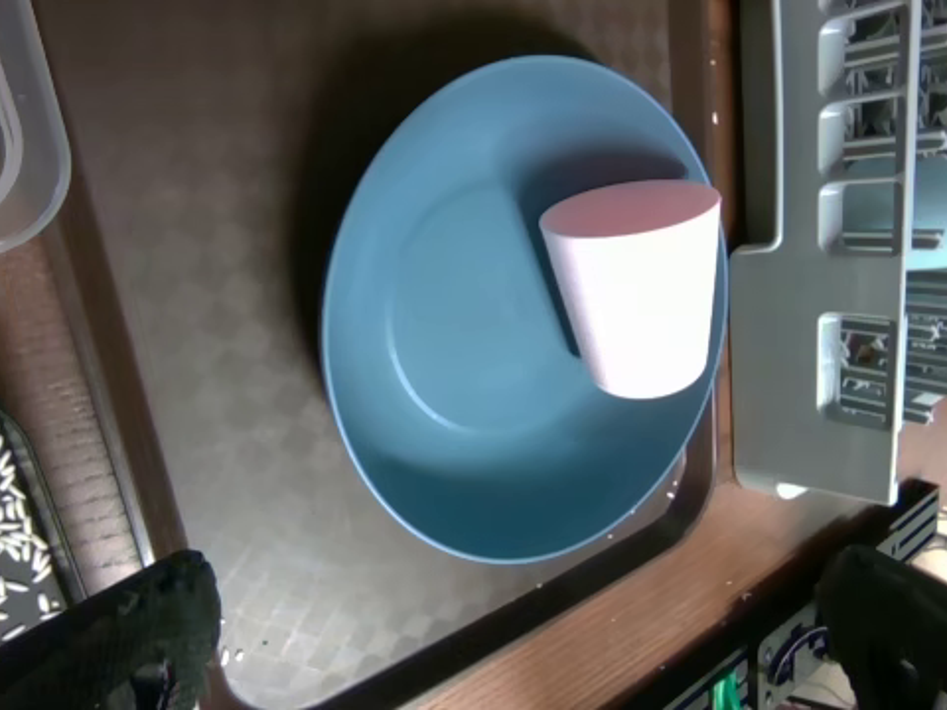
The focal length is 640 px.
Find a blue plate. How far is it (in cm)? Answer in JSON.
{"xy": [508, 460], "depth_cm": 30.9}
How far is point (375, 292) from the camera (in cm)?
25.4
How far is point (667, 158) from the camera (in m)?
0.29
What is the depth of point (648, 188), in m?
0.28
